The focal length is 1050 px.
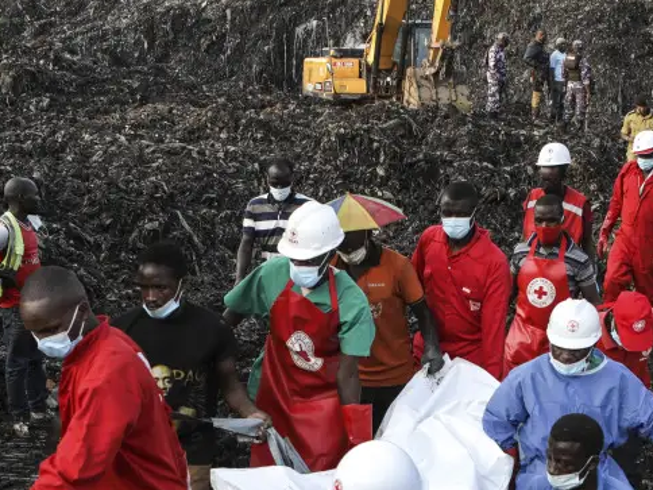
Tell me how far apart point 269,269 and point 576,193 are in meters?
2.06

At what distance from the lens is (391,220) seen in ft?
18.9

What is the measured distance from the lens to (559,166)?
22.2ft

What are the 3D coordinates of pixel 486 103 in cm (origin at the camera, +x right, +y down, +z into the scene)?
(322, -282, 2118)

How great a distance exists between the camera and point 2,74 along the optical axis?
1835 centimetres

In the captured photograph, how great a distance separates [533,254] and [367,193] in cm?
705

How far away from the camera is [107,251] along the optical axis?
1096 cm

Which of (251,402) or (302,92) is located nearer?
(251,402)

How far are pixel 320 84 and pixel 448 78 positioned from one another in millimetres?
2730

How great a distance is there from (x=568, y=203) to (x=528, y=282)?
0.68 meters

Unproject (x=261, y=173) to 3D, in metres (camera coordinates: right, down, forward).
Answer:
(-0.80, -0.87, 13.24)

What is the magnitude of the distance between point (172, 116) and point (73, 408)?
13.2m

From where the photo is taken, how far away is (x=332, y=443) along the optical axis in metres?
5.10

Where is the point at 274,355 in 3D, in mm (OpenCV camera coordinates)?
(-255, 553, 5199)

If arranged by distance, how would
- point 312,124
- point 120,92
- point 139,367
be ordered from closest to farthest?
point 139,367
point 312,124
point 120,92

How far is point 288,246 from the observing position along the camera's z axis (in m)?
4.86

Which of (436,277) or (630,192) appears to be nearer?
(436,277)

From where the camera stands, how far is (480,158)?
44.6 ft

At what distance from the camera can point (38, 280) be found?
3.82 meters

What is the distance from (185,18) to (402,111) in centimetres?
1171

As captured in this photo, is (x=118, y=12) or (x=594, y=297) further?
(x=118, y=12)

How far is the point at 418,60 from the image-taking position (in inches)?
770

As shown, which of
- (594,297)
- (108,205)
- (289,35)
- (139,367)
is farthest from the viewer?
(289,35)
